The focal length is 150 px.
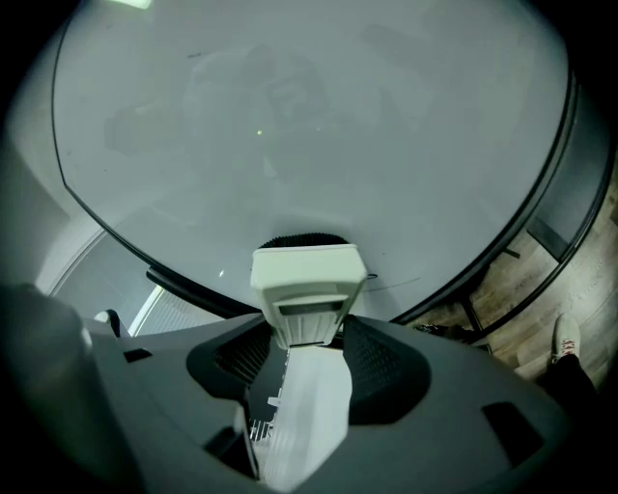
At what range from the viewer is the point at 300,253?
6.5 cm

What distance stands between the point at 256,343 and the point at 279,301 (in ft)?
0.126

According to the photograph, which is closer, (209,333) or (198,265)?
(209,333)

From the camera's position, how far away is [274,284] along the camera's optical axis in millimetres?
55

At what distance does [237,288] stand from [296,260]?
0.110m

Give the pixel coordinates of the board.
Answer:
[319, 125]

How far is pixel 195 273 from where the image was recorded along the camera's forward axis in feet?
0.436

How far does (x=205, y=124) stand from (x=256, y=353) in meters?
0.135

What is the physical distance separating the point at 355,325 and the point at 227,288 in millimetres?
130

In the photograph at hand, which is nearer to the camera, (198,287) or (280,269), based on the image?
(280,269)

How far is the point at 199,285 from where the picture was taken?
143mm

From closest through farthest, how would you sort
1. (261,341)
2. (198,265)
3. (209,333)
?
(209,333) < (261,341) < (198,265)

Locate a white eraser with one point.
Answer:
(307,288)

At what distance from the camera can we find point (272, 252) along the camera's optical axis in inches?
2.54

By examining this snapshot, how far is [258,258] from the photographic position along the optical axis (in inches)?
2.44

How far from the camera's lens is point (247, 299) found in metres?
0.147

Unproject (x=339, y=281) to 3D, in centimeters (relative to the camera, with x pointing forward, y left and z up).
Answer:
(5.8, -1.3, -1.5)

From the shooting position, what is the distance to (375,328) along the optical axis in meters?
0.064

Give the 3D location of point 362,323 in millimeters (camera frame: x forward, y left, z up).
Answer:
(72, -30, -44)
